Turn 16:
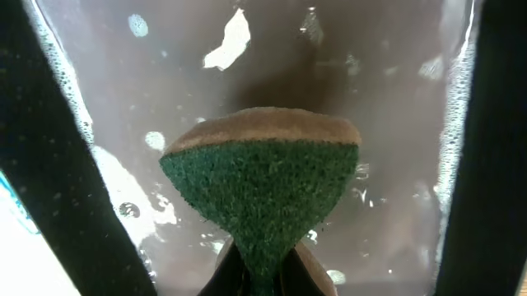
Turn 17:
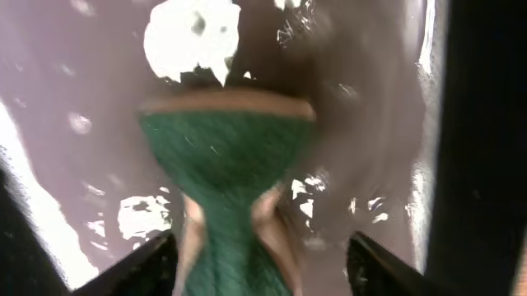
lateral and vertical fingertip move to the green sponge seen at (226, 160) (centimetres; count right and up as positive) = [-1, +3]
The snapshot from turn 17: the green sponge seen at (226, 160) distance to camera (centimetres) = 8
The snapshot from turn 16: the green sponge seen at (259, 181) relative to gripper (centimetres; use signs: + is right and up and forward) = [+0, +3, -1]
